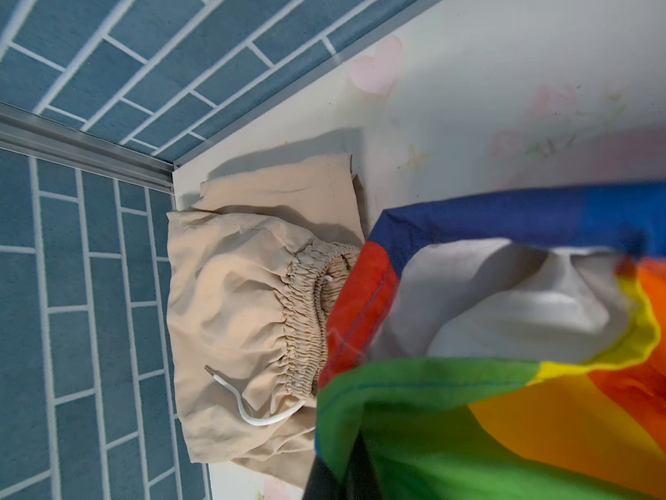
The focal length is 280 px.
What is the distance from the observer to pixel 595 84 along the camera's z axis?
199 millimetres

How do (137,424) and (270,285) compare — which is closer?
(270,285)

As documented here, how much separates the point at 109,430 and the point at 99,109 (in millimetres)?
358

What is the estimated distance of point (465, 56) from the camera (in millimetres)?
241

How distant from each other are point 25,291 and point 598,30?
571 mm

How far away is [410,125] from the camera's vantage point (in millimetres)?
258

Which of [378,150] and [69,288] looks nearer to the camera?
[378,150]

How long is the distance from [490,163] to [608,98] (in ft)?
0.252

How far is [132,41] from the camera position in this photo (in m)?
0.272

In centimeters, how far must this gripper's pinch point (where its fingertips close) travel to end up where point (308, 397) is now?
14.7

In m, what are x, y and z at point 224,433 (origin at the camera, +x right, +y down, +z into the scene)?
(-0.112, 0.178, 0.280)

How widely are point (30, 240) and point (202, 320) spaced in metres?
0.219

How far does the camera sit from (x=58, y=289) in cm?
34.2

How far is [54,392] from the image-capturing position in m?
0.311

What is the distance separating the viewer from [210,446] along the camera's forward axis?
29.3 centimetres

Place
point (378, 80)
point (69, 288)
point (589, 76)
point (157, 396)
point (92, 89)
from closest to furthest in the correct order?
1. point (589, 76)
2. point (378, 80)
3. point (92, 89)
4. point (69, 288)
5. point (157, 396)

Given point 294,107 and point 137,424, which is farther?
point 137,424

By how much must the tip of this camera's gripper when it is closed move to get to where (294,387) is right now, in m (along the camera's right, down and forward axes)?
(-0.035, 0.054, 0.146)

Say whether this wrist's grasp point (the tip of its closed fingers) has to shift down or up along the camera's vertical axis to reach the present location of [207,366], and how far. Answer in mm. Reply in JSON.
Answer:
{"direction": "down", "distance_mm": 74}

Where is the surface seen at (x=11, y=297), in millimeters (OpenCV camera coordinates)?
(-348, 48, 309)

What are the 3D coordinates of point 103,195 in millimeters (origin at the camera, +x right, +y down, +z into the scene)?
(-311, -68, 396)

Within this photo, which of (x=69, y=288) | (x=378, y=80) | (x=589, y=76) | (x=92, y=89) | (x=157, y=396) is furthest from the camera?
(x=157, y=396)

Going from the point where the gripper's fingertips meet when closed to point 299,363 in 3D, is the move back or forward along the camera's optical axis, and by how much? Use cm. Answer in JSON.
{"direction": "forward", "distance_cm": 14.8}

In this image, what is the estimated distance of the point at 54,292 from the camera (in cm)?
33.8

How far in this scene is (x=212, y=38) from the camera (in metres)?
0.281

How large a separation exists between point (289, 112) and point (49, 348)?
36.8 centimetres

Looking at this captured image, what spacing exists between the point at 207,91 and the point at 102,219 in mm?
218
